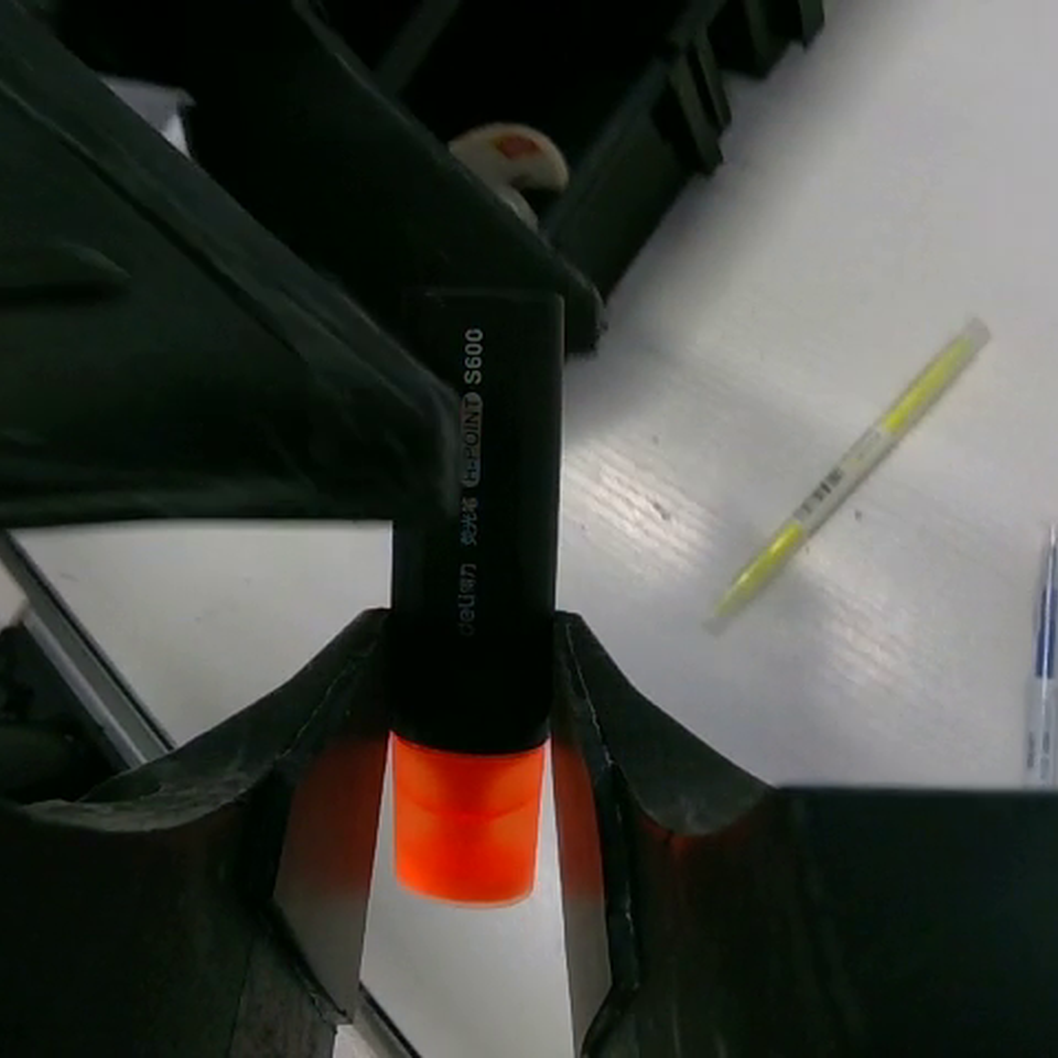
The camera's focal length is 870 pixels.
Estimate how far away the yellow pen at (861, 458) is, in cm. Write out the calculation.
Real span ~ 15.2 cm
Endpoints: (710, 623), (984, 325)
Span in pixels = sqrt((984 - 710)**2 + (623 - 325)**2) = 405 px
Distance from the camera = focal length * real span / span in pixels = 870 * 15.2 / 405 = 32.7 cm
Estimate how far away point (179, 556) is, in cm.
47.3
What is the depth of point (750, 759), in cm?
32.3
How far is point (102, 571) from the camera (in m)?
0.498
